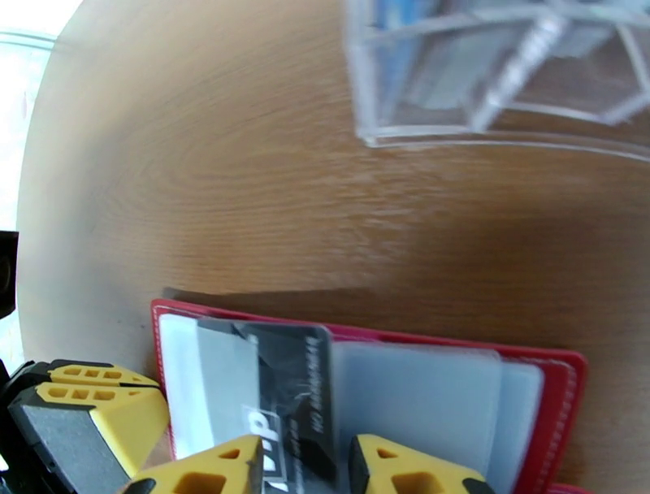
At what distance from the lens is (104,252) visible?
0.579 feet

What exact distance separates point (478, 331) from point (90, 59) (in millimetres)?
364

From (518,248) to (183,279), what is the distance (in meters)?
0.125

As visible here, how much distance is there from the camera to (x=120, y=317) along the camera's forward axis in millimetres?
168

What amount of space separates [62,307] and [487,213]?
0.309 m

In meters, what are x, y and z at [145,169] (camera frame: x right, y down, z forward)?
(-0.087, -0.049, 0.150)

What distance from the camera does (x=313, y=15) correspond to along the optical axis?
10.1cm

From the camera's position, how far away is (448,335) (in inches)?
3.39

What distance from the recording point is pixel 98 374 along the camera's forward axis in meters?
0.130

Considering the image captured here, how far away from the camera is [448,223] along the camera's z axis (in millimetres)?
85

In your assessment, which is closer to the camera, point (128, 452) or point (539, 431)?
point (539, 431)

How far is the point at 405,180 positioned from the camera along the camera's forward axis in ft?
0.296

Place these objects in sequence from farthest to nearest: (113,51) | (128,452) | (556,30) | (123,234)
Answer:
(113,51)
(123,234)
(128,452)
(556,30)

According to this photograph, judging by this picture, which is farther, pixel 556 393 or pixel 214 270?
pixel 214 270

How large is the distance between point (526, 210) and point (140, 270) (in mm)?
164

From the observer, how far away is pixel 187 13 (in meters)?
0.139

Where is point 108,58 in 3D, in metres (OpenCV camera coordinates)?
(-0.170, -0.169, 0.190)

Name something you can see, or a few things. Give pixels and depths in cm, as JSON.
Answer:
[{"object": "black card", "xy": [284, 381], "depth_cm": 9.5}]
